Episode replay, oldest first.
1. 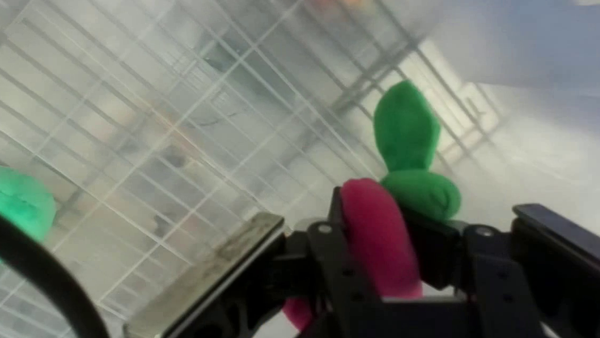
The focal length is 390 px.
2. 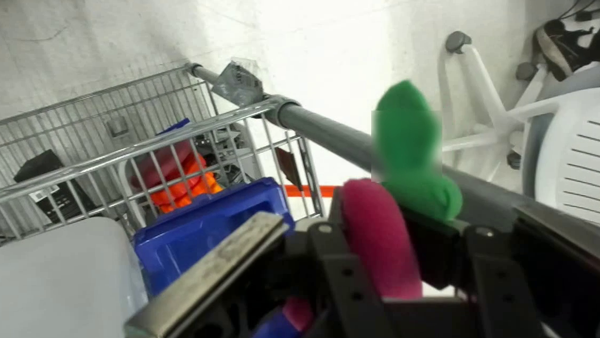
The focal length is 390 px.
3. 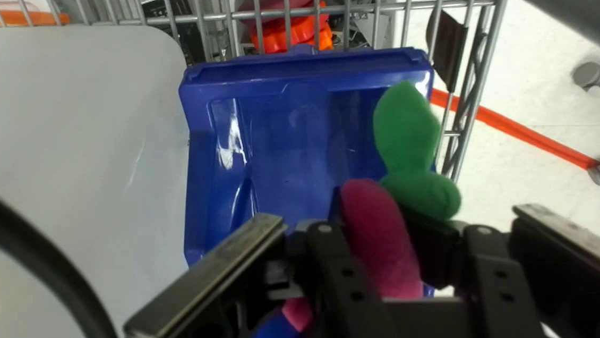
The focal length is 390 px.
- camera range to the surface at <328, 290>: 0.09 m
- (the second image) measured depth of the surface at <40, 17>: 0.93 m
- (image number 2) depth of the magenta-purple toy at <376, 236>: 0.12 m
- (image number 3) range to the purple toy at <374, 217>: 0.13 m
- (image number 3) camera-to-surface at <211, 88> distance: 0.22 m
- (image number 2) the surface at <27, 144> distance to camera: 0.97 m
